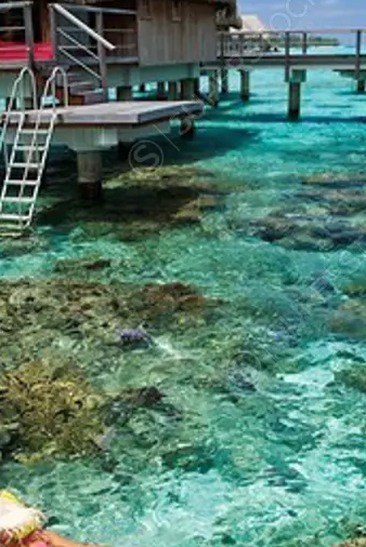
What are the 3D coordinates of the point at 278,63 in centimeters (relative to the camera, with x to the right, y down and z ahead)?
(354, -782, 2867)

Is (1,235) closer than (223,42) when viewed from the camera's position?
Yes

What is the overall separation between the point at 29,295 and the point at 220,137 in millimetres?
17109

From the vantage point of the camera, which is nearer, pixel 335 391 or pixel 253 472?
pixel 253 472

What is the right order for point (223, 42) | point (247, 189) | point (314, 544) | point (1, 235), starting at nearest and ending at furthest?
point (314, 544)
point (1, 235)
point (247, 189)
point (223, 42)

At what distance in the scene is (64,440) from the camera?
642 centimetres

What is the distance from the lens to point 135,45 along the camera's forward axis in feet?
58.5

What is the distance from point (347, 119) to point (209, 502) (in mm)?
27613

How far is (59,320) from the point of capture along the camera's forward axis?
29.7ft

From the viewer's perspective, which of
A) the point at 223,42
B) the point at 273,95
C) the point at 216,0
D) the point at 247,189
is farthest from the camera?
the point at 273,95

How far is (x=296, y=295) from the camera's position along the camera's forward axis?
32.6 ft

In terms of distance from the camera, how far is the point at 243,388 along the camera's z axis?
24.2ft

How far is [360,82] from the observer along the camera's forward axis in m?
44.8

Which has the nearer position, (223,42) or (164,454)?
(164,454)

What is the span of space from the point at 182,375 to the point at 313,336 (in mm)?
1777

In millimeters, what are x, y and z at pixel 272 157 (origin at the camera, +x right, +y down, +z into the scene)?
(2508, -3287, 21737)

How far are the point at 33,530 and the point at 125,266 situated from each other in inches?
284

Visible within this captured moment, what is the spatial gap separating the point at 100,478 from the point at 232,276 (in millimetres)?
5278

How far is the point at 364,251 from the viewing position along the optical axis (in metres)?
11.9

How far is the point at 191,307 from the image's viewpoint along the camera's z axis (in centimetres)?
947

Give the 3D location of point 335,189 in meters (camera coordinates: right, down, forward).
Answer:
(3.30, -1.83, 16.84)

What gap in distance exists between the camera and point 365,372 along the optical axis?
25.2ft

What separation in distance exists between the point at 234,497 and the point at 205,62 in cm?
1902
